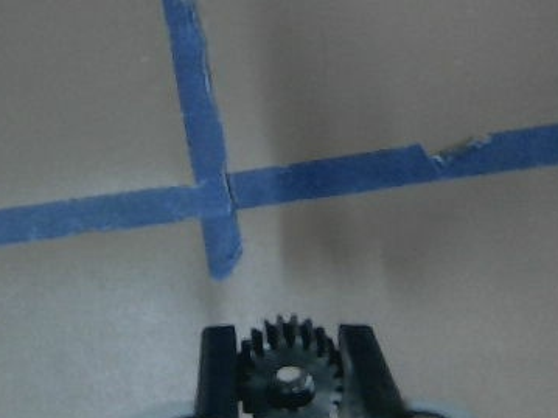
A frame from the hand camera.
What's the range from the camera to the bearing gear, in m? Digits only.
0.142

